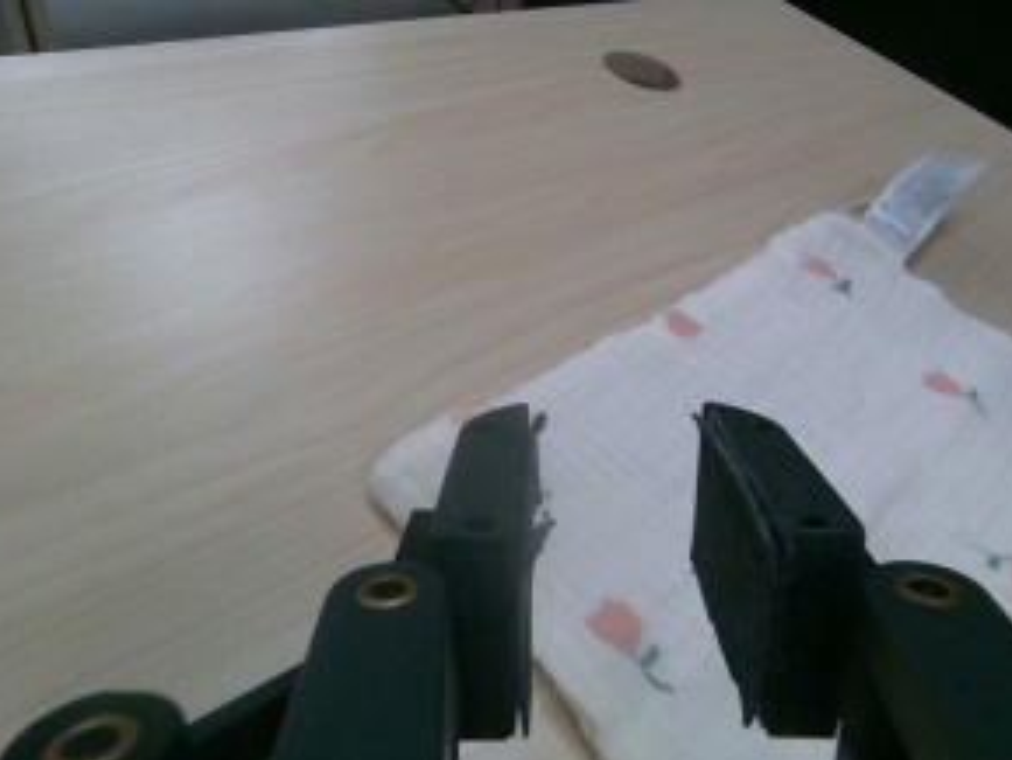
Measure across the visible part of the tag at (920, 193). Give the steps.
Real span ~ 3.1 cm
Edges: (900, 176), (943, 212)
Apparent span = sqrt((943 - 900)**2 + (212 - 176)**2) = 56 px
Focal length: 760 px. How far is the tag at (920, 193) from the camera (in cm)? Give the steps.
Distance from the camera = focal length * real span / apparent span = 760 * 3.1 / 56 = 42.1 cm
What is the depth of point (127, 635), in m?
0.174
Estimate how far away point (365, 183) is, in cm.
31.2
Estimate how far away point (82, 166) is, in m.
0.278
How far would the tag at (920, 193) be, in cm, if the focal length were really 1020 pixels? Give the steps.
Distance from the camera = focal length * real span / apparent span = 1020 * 3.1 / 56 = 56.5 cm
